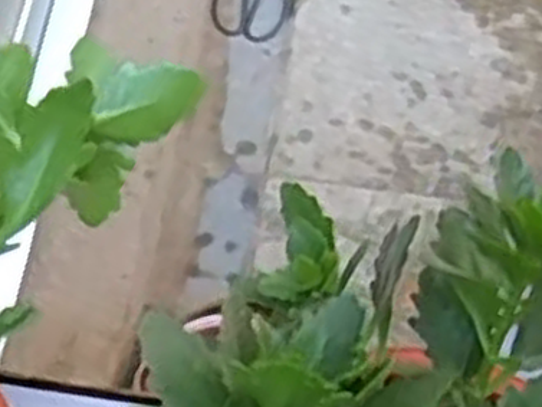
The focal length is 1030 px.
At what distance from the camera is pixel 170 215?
125.5cm

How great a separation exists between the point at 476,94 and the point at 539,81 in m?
0.082

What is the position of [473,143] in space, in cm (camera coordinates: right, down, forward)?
(24.7, -7.3, 123.7)

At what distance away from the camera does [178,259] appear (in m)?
1.207

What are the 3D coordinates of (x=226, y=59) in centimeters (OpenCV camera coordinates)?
(-5.5, -17.7, 125.6)

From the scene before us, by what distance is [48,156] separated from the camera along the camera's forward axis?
0.977 feet

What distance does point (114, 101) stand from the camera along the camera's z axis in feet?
1.154

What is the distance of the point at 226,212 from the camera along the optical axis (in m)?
1.217

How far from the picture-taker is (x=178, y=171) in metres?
1.245

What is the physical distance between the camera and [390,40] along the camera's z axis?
1277 millimetres

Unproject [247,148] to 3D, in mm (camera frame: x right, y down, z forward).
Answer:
(-28, -67, 1254)

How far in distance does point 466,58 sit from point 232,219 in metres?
0.356

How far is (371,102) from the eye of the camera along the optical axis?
4.127 ft

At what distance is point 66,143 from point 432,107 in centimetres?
99.2

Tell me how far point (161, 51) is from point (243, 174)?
6.93 inches

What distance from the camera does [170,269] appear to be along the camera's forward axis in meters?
1.203

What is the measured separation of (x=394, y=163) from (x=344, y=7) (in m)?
0.218
